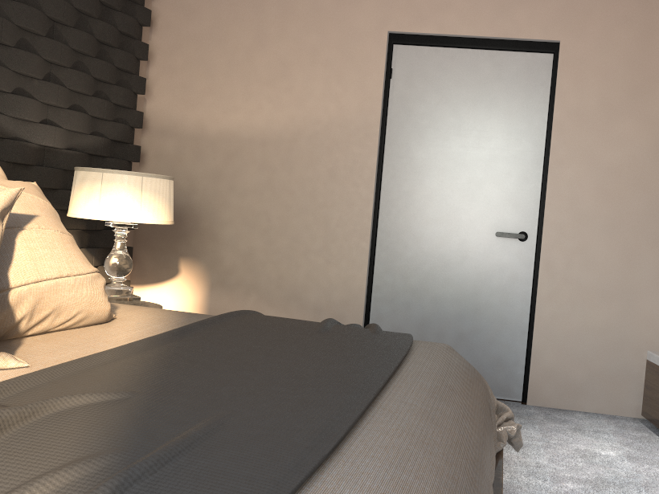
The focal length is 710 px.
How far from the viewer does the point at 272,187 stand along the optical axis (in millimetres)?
4327

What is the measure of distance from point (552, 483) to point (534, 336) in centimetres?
131

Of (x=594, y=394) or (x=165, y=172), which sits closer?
(x=594, y=394)

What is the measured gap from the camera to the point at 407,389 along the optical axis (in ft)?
5.61

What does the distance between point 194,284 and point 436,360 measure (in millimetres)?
2591

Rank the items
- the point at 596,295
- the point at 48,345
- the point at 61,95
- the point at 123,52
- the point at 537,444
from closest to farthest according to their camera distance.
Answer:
the point at 48,345 → the point at 537,444 → the point at 61,95 → the point at 596,295 → the point at 123,52

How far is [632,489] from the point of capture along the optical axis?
2.70 metres

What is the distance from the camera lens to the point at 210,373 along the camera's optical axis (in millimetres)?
1551

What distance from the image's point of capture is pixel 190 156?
4459 mm

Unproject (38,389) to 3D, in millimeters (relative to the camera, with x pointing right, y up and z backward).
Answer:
(-511, -254, -1346)

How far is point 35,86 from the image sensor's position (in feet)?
11.4

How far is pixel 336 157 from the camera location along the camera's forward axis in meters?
4.22

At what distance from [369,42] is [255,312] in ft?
7.29

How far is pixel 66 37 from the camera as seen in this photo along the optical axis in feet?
11.9

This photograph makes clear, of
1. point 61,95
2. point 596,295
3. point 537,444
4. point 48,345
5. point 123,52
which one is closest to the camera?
point 48,345

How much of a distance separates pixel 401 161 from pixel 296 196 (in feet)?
2.18

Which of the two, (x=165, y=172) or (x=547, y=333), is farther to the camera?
(x=165, y=172)

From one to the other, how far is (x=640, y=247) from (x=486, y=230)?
0.88 metres

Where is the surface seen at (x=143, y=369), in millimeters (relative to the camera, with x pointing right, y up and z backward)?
(-383, -255, -1547)

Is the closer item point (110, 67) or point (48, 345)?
point (48, 345)

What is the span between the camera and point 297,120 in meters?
4.28

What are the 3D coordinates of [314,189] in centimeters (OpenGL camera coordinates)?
(-8, 34, -426)

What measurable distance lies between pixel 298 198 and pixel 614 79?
1954 millimetres
